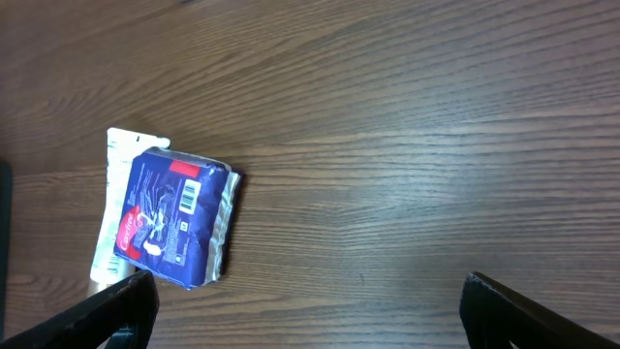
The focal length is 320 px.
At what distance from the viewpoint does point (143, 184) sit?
342 millimetres

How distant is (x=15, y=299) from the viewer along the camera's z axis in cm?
50.0

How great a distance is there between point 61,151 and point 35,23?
0.256 metres

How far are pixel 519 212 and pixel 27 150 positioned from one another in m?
0.706

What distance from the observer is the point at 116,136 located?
1.305 feet

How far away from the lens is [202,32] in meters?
0.406

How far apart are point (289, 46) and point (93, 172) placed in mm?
343

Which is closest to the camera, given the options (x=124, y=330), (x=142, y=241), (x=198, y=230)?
(x=124, y=330)

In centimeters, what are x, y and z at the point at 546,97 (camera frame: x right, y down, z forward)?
(20.0, -6.3, 26.0)

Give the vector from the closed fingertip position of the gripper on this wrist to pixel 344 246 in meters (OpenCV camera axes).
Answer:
(0.037, 0.038, 0.217)

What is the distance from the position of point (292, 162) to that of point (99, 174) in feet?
1.012

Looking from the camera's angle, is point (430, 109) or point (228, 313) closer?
point (430, 109)

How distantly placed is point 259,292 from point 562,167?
1.002ft

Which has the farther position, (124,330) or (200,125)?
(200,125)

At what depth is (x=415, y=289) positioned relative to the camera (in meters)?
0.284

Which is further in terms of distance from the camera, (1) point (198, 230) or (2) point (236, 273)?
(2) point (236, 273)

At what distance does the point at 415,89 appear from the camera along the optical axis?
0.300m

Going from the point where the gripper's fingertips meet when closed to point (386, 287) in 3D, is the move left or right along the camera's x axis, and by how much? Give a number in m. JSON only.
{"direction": "right", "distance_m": 0.074}

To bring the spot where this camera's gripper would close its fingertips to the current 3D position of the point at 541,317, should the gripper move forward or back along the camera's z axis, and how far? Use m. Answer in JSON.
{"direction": "back", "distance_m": 0.030}

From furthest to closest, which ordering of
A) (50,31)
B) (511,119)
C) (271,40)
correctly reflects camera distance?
(50,31)
(271,40)
(511,119)

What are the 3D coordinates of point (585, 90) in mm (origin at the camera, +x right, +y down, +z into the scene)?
(224, -66, 251)

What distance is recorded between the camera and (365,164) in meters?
0.311

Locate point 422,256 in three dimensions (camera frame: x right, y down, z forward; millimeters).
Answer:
(105, 76, 284)

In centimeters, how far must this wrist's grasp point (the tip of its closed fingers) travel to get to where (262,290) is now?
26.8

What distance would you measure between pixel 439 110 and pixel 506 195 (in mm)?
94

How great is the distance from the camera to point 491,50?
0.914 ft

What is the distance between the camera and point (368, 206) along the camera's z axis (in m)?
0.307
